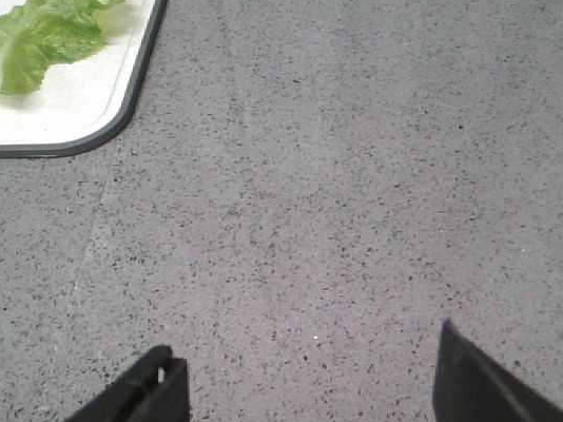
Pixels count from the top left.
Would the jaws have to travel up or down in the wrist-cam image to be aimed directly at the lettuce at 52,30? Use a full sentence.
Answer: To aim directly at the lettuce at 52,30, the end effector must shift, in its own camera frame, up.
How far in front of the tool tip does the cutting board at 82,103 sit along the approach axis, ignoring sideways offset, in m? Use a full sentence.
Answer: The approach-axis offset between the TCP and the cutting board at 82,103 is 0.284 m.
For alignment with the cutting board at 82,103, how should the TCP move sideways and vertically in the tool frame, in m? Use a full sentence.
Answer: The end effector points straight at the cutting board at 82,103 after shifting 0.159 m left and 0.029 m up.
